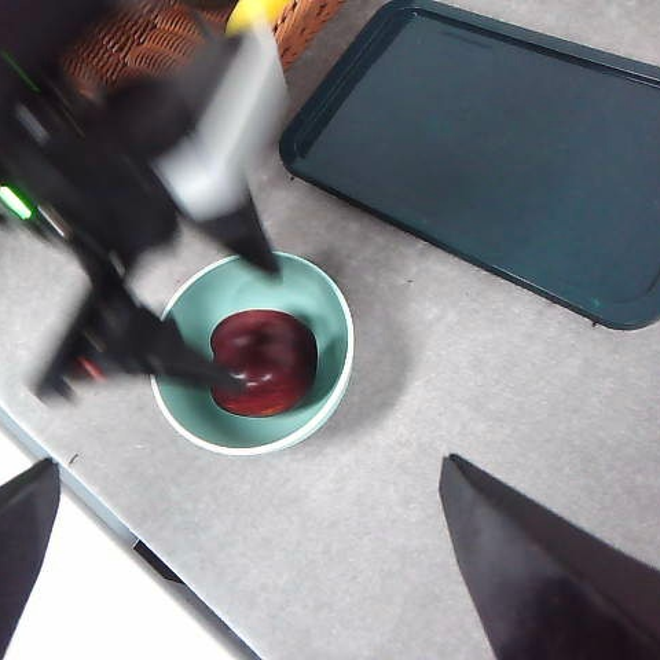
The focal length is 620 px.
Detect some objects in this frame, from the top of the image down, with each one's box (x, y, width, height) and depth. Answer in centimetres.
mint green bowl: [151, 253, 202, 202]; 37.8 cm
dark red apple: [210, 309, 108, 108]; 34.1 cm

